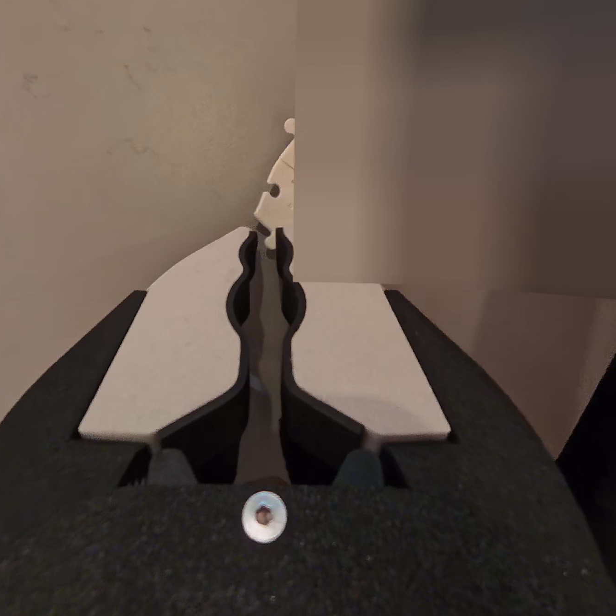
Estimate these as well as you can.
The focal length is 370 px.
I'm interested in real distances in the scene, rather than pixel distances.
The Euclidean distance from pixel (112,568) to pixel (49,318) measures 12.5cm.
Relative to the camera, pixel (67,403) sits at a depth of 6.6cm.
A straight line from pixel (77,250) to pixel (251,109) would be 9.4cm long.
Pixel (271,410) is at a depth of 15.8cm.
